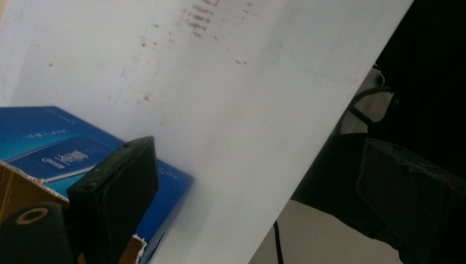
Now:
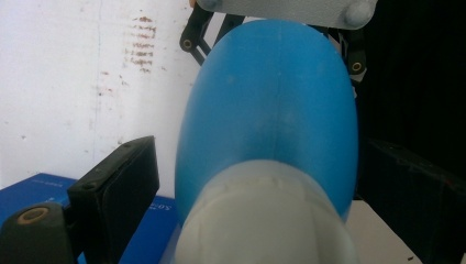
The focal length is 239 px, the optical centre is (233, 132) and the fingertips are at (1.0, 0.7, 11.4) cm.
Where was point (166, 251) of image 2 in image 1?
[169, 215]
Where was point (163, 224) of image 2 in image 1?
[171, 189]
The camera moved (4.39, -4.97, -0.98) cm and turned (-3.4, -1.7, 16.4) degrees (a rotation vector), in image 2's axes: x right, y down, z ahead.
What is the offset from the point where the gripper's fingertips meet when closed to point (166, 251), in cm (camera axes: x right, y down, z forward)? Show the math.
In image 1: (169, 215)
Lens distortion: small
Corrected for the turn = (169, 215) rotated by (3.4, 1.7, -16.4) degrees = (201, 212)
Parallax in y = 212 - 251 = -39 px
Pixels from centre = 212 - 132 = 80 px
Depth = (focal length * move down - pixels from centre * move ahead) / parallax = (239 * (-4.97) - 80 * (-0.98)) / (-39) = (-1187.83 - (-78.4)) / (-39) = -1109.43 / (-39) = 28.4 cm
Right of the camera = (x - centre x) * depth / focal length = (166 - 233) * 28.4 / 239 = -8.0 cm
Down from the camera = (y - centre y) * depth / focal length = (251 - 132) * 28.4 / 239 = 14.1 cm
Offset = (right, down, depth) - fingertips = (-8.0, 14.1, 28.4) - (1.0, 0.7, 11.4) = (-9.0, 13.4, 17.0) cm
Between the fingers? no
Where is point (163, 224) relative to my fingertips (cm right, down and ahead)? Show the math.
In image 1: (171, 189)
Lens distortion: small
Corrected for the turn = (171, 189) rotated by (3.4, 1.7, -16.4) degrees = (195, 188)
Parallax in y = 188 - 224 = -36 px
Pixels from centre = 188 - 132 = 56 px
Depth = (focal length * move down - pixels from centre * move ahead) / parallax = (239 * (-4.97) - 56 * (-0.98)) / (-36) = (-1187.83 - (-54.88)) / (-36) = -1132.95 / (-36) = 31.5 cm
Right of the camera = (x - centre x) * depth / focal length = (163 - 233) * 31.5 / 239 = -9.2 cm
Down from the camera = (y - centre y) * depth / focal length = (224 - 132) * 31.5 / 239 = 12.1 cm
Offset = (right, down, depth) - fingertips = (-9.2, 12.1, 31.5) - (1.0, 0.7, 11.4) = (-10.2, 11.4, 20.1) cm
Between the fingers? no
